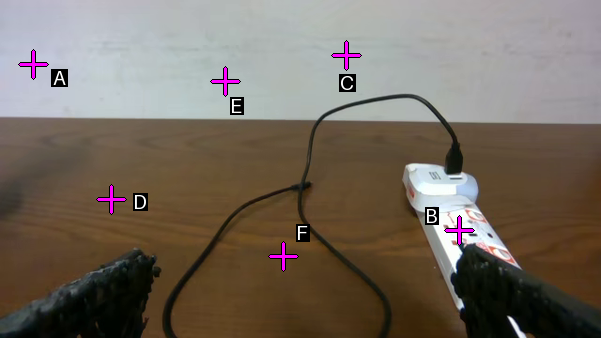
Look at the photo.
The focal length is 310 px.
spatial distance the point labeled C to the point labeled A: 61.1 cm
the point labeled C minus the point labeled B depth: 23.9 cm
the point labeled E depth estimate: 57.8 cm
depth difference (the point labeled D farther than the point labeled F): 9.6 cm
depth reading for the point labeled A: 59.6 cm
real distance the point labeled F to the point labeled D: 26.0 cm
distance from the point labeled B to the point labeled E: 46.6 cm
